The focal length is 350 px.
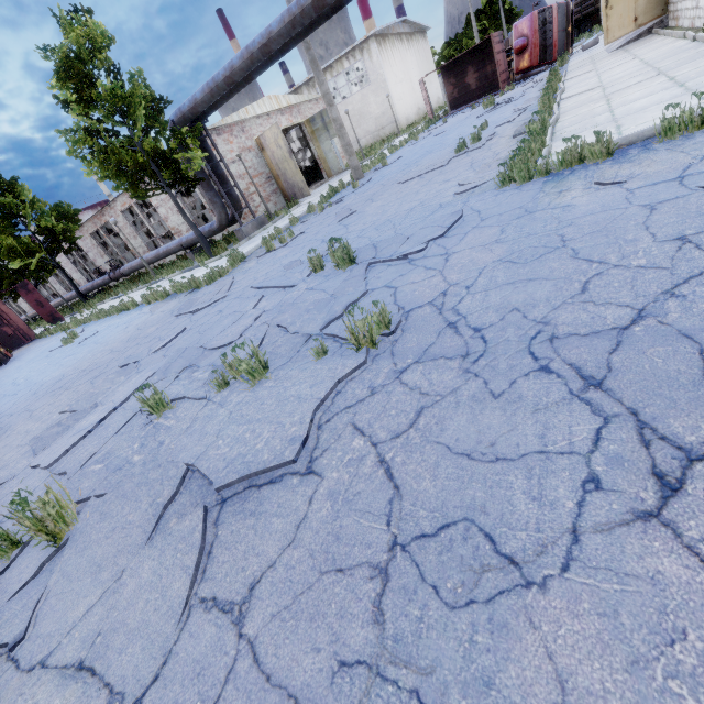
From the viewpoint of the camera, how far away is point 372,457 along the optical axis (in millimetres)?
2264

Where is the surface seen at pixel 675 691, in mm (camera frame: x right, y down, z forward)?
(948, 993, 1030)

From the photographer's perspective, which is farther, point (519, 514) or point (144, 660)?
point (144, 660)

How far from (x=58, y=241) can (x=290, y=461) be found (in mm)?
27820

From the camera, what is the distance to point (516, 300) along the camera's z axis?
3002 millimetres

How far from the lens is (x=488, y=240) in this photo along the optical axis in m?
4.30

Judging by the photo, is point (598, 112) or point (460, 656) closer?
point (460, 656)

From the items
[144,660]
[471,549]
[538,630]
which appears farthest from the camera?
[144,660]

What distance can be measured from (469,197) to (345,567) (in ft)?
20.5

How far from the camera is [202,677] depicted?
162 centimetres

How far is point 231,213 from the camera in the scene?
17.0 metres

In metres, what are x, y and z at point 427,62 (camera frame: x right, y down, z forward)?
(8.70, -33.48, 40.66)

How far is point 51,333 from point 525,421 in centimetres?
2445

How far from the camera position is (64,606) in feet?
7.71

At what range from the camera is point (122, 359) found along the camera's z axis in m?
7.46

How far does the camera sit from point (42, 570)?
2768mm

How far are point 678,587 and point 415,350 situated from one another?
6.88 feet

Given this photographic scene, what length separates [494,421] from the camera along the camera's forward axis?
2082 millimetres

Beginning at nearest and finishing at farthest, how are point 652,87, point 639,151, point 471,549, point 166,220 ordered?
point 471,549 < point 639,151 < point 652,87 < point 166,220

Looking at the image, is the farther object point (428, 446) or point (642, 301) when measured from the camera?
point (642, 301)

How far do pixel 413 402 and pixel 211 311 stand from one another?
6171 mm

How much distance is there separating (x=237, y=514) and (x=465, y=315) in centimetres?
242

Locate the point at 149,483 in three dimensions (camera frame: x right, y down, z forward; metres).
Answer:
(-1.72, 1.11, 2.98)
